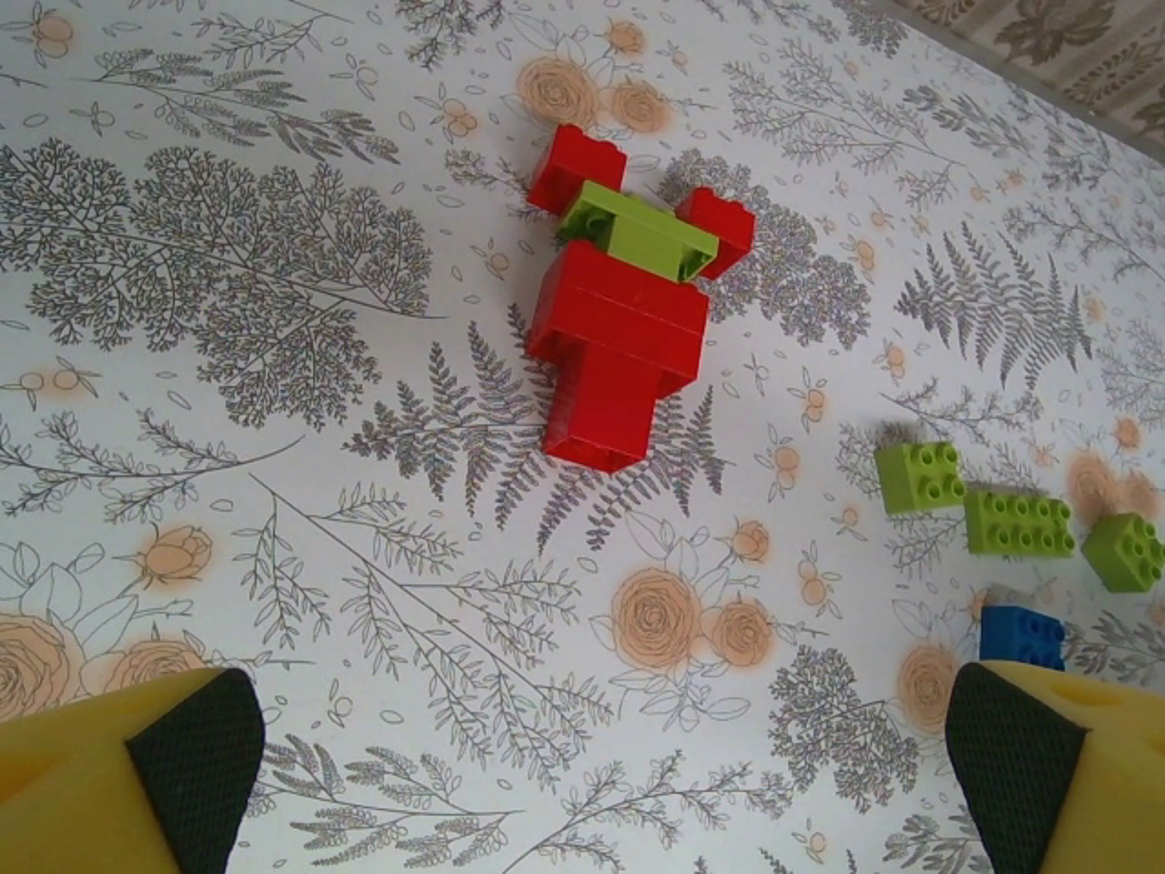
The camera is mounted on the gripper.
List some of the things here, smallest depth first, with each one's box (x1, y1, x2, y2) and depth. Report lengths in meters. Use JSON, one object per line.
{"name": "red toy block", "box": [542, 346, 659, 473], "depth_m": 0.265}
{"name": "red toy block", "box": [528, 240, 708, 397], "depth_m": 0.271}
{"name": "red toy block", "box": [528, 126, 628, 217], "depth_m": 0.285}
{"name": "green toy block", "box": [559, 180, 719, 282], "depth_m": 0.286}
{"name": "red toy block", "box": [675, 188, 755, 280], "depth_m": 0.308}
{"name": "green toy block", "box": [876, 442, 965, 515], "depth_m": 0.332}
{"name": "blue toy block", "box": [979, 606, 1065, 670], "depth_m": 0.335}
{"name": "green toy block", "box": [965, 492, 1076, 559], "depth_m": 0.357}
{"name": "green toy block", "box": [1081, 513, 1165, 592], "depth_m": 0.375}

